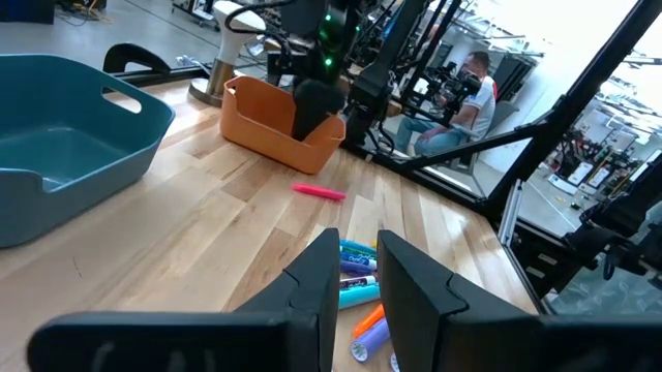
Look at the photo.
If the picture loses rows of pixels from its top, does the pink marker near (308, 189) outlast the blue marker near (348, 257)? No
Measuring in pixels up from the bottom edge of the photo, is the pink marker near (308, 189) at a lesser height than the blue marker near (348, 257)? No
